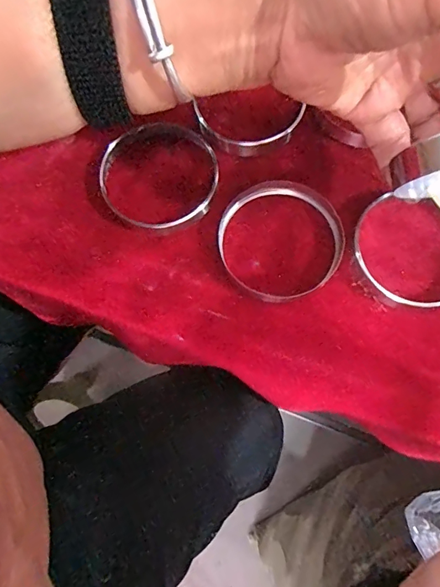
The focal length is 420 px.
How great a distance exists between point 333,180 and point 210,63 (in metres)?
0.131

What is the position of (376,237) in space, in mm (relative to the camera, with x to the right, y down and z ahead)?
(93, -33, 252)

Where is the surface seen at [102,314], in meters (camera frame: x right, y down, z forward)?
(-0.068, 0.012, 0.246)

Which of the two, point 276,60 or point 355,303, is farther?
point 355,303

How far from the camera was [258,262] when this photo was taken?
25.1 cm

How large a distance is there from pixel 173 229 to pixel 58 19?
127 mm

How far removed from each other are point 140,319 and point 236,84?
133 millimetres

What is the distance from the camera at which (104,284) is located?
25.0cm

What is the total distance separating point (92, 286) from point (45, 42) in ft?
0.432

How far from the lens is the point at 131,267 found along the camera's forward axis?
0.252 m

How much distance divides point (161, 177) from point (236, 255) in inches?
2.80

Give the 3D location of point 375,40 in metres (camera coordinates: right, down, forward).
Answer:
(0.051, -0.083, 0.138)

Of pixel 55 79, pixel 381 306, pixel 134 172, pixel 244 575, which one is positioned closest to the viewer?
pixel 55 79

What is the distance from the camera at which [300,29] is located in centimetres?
14.8

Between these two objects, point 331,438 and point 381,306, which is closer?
point 381,306

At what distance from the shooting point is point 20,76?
156 mm

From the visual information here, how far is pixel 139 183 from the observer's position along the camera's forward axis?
0.268 meters

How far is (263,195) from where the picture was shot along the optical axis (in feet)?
0.857

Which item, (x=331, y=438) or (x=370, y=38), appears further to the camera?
(x=331, y=438)

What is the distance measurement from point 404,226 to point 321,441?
0.732 m

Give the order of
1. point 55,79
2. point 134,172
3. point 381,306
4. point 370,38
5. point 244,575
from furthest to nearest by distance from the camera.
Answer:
point 244,575
point 134,172
point 381,306
point 55,79
point 370,38

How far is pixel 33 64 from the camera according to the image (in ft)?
0.504

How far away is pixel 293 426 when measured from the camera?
0.919m
